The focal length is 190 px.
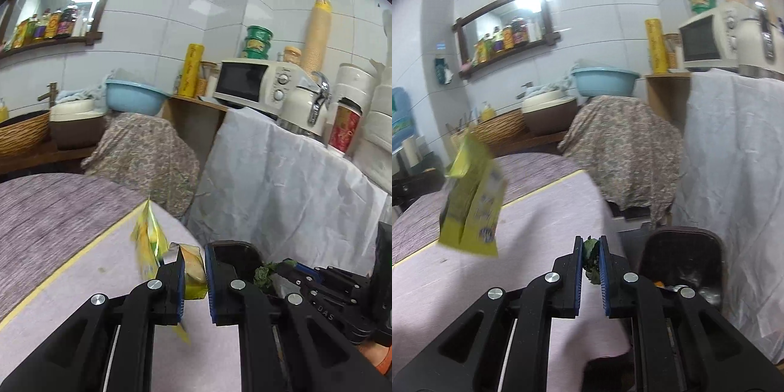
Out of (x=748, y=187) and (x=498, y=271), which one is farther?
(x=748, y=187)

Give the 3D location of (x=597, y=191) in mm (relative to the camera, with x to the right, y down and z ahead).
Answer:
(18, -9, 342)

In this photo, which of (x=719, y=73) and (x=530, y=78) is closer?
(x=719, y=73)

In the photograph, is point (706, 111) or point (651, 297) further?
point (706, 111)

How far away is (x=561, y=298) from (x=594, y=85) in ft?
2.854

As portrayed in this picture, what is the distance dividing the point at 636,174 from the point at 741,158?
560 mm

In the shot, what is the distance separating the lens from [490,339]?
0.041 metres

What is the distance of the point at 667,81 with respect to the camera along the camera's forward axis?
95.7 centimetres

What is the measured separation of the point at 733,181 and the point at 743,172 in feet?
0.159

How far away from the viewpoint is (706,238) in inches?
15.04

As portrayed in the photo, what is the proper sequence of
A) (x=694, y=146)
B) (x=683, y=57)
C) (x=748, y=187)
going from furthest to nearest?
(x=683, y=57) > (x=694, y=146) > (x=748, y=187)

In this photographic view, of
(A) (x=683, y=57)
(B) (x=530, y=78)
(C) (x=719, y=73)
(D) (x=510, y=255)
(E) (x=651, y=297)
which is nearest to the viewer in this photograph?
(E) (x=651, y=297)

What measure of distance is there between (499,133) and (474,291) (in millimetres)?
818

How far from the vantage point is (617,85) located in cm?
73.0

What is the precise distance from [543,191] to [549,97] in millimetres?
537

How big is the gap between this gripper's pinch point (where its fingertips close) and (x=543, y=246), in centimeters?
14.4

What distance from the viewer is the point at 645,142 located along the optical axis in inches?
30.83

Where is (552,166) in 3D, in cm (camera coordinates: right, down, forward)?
(-9.0, -7.4, 46.6)

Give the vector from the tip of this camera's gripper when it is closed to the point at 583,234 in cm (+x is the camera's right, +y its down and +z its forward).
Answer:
(-0.9, 1.8, 13.0)

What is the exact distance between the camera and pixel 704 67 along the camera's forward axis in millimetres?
487

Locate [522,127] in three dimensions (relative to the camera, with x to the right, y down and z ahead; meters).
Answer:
(-0.339, -0.355, 0.877)

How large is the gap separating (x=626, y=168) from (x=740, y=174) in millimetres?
547

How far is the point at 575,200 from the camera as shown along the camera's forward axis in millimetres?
331

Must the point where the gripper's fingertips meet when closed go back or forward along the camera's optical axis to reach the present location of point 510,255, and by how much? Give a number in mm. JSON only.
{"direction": "forward", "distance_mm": 117}

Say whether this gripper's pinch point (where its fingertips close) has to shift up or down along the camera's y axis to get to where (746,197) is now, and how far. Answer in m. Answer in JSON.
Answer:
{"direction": "up", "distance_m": 0.031}

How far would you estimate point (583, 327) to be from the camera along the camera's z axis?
15.8cm

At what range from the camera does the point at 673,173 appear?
0.860 meters
